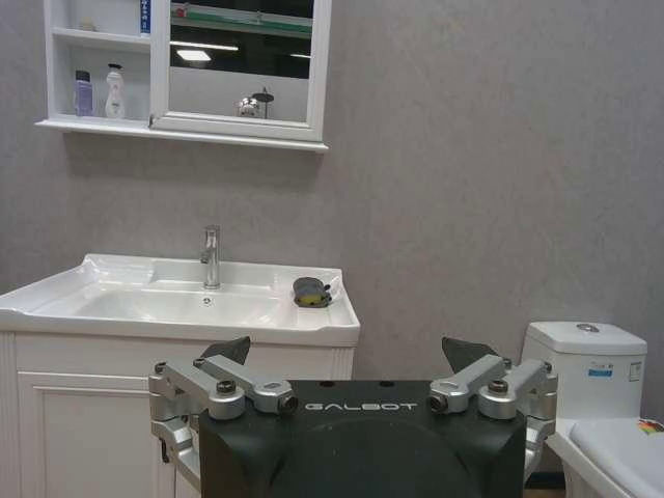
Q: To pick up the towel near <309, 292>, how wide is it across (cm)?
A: Approx. 10.3 cm.
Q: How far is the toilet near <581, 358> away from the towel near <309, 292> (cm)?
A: Approx. 89.2 cm.
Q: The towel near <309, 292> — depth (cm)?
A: Approx. 114.4 cm.
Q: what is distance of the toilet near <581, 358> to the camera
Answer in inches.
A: Approx. 50.0 in.
